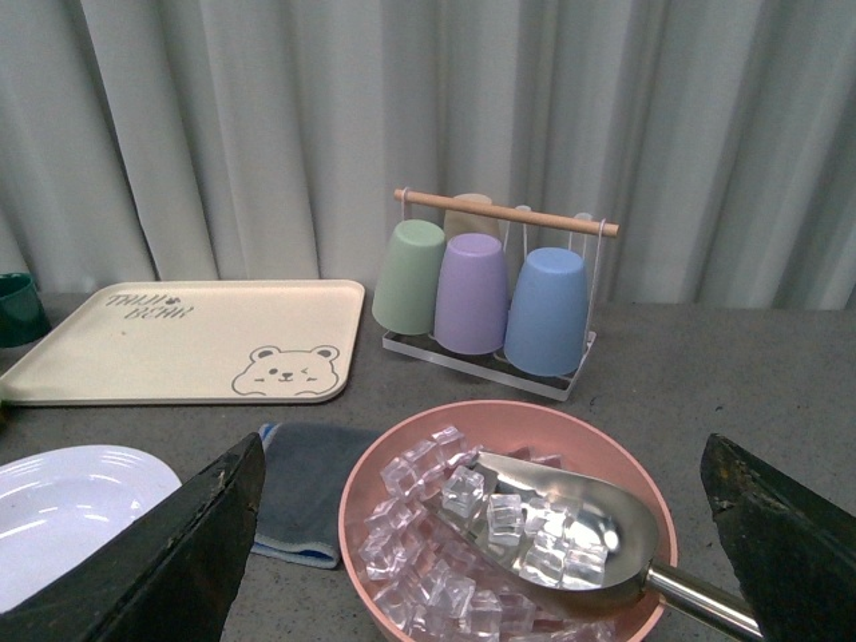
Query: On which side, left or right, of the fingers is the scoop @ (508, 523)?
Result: right
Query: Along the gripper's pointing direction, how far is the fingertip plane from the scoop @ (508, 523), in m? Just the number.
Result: 0.15
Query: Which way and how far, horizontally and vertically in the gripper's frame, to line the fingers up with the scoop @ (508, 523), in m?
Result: right 0.04, down 0.20
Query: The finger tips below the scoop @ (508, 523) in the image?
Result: no
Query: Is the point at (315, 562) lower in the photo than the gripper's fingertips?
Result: yes
